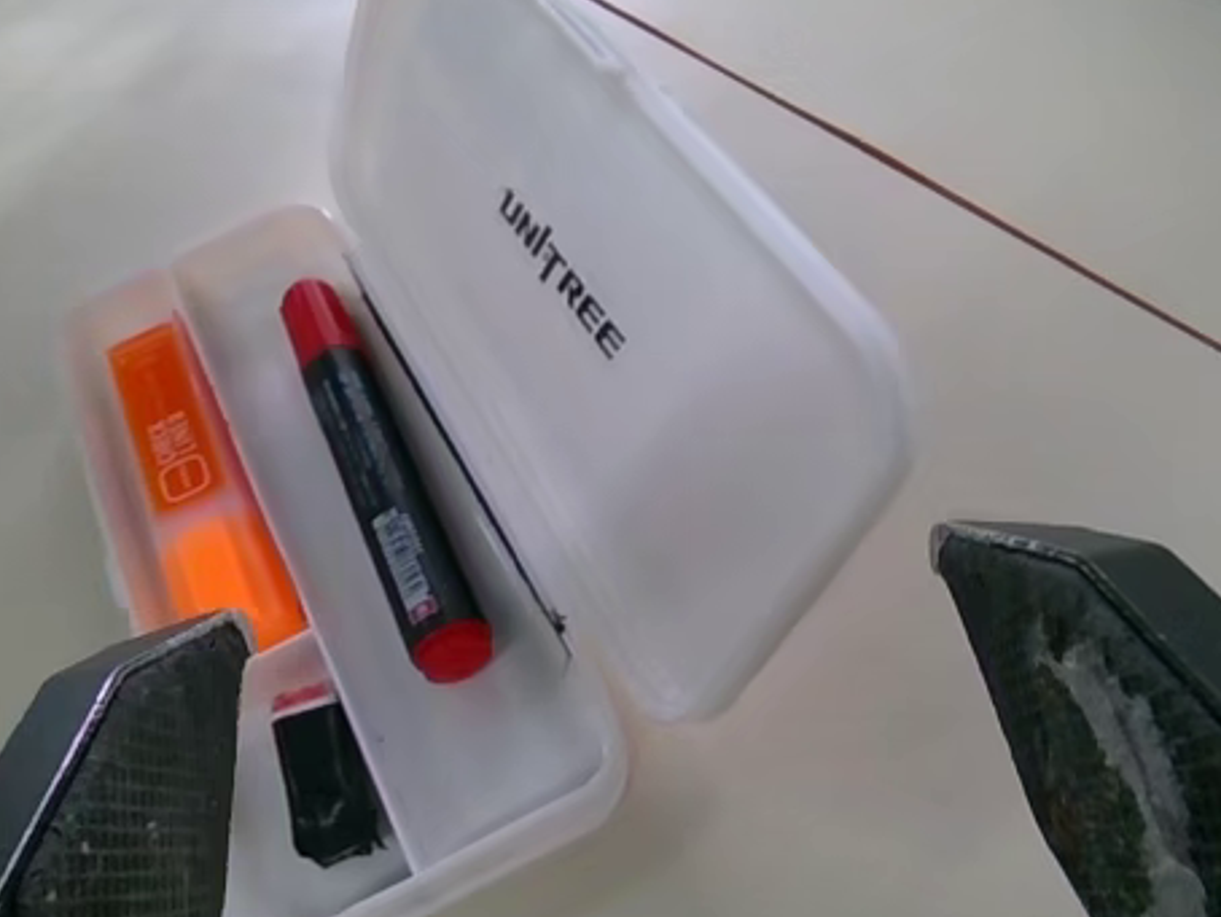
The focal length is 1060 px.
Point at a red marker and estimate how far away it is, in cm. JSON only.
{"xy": [437, 611], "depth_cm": 22.5}
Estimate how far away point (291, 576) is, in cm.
24.7
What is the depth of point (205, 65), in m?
0.363
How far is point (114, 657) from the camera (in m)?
0.083
